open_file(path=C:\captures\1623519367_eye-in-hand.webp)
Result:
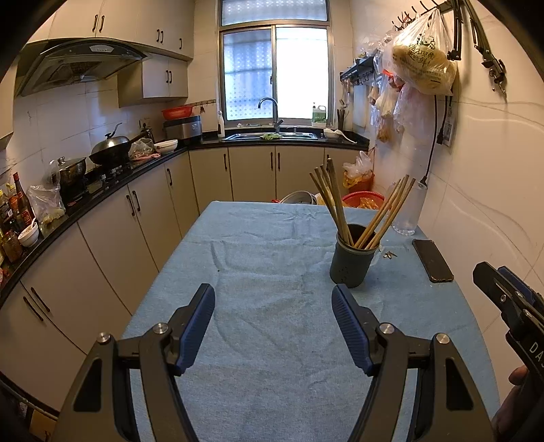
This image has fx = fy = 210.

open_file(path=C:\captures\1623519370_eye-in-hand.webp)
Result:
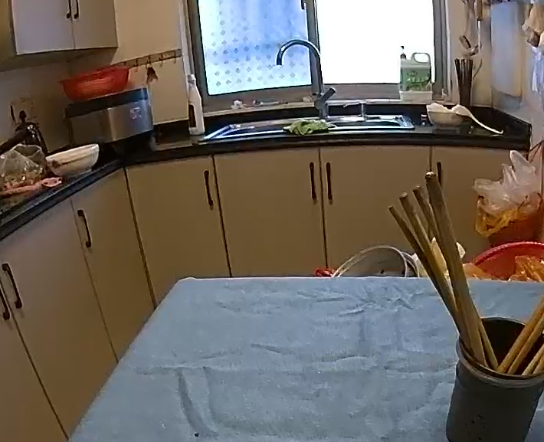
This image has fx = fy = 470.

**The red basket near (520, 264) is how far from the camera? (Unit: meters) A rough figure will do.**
1.0 m

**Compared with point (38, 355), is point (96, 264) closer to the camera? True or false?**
false

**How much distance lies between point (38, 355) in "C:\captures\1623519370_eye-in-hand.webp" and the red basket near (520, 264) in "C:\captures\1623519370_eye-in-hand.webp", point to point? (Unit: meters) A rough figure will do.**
1.3 m

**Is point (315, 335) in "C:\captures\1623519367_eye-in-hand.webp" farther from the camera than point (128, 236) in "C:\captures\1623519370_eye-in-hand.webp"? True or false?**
false

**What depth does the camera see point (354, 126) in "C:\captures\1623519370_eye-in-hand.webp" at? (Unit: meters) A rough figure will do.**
1.6 m

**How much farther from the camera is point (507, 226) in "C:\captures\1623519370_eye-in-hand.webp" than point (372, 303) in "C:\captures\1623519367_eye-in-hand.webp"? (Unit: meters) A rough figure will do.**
0.9 m

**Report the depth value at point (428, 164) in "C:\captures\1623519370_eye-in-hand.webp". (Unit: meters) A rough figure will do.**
1.5 m

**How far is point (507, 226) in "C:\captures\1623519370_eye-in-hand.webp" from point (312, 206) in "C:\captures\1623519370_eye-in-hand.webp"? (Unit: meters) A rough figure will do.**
0.7 m

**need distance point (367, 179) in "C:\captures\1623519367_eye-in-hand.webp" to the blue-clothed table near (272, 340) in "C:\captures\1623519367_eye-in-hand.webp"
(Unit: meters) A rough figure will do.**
1.3 m

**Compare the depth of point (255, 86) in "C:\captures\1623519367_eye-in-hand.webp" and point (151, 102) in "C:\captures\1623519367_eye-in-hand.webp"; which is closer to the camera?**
point (151, 102) in "C:\captures\1623519367_eye-in-hand.webp"

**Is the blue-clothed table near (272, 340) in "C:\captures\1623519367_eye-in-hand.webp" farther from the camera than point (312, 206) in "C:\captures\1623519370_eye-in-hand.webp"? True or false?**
false

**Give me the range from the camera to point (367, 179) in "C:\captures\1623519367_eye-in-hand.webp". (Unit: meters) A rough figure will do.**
1.3 m

